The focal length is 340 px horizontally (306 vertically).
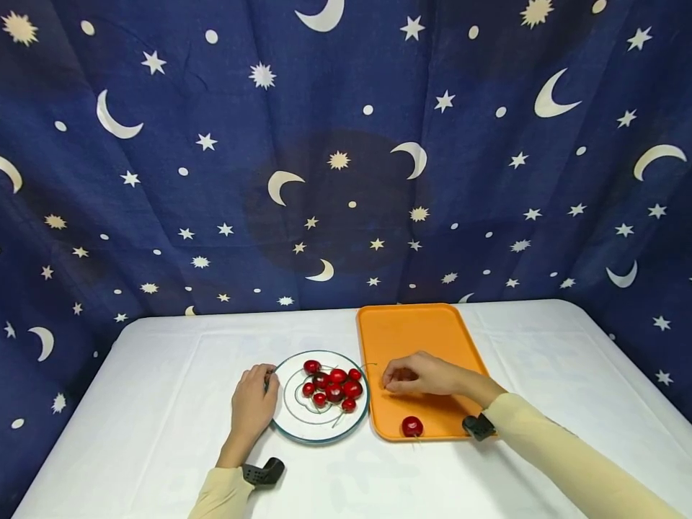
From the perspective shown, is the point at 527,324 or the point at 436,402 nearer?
the point at 436,402

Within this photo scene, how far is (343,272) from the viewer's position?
2.295ft

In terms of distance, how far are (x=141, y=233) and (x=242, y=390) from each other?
0.350 metres

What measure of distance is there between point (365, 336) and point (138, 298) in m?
0.491

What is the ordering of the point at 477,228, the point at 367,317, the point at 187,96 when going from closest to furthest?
the point at 187,96 → the point at 477,228 → the point at 367,317

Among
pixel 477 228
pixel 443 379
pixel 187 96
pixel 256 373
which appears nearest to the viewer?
pixel 187 96

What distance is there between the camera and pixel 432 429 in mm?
537

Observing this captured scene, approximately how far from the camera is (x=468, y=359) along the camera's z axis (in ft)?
2.102

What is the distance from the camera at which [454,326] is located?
2.341 ft

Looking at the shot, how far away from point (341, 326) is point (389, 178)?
352 millimetres

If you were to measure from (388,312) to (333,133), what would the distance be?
42.7cm

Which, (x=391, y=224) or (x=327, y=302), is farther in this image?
(x=327, y=302)

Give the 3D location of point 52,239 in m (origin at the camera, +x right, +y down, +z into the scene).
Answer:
(-0.525, -0.039, 0.567)

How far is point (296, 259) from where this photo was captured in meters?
0.649

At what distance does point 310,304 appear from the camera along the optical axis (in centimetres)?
75.6

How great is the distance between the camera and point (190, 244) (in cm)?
59.2

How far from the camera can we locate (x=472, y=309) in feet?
2.504

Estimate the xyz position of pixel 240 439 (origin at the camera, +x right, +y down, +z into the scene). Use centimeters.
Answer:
(-15.1, 28.6, 47.5)

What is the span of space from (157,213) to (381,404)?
0.518 m

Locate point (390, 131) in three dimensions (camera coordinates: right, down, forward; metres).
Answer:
(0.066, -0.210, 0.505)

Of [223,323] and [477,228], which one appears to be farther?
[223,323]

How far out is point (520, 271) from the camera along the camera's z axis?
28.92 inches

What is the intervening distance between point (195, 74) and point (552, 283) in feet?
2.596
